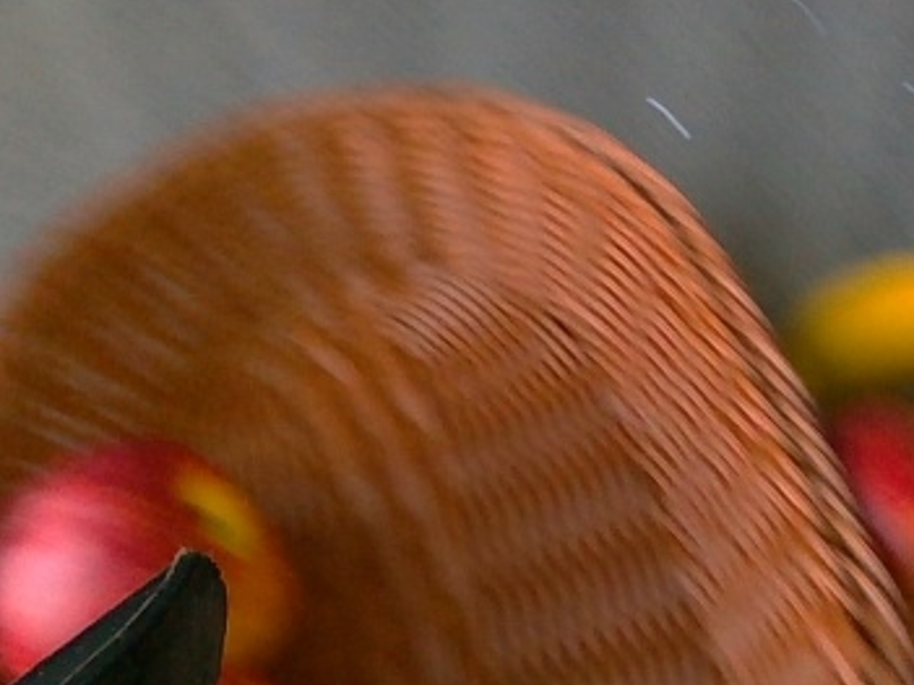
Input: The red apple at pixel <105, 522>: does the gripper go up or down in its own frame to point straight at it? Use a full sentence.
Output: In the tool frame, the vertical direction toward the red apple at pixel <105, 522> is down.
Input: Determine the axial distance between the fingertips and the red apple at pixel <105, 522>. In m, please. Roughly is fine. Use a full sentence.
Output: Depth-wise, along the approach, the red apple at pixel <105, 522> lies in front of the fingers by 0.11 meters.
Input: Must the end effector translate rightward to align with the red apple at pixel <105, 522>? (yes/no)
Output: no
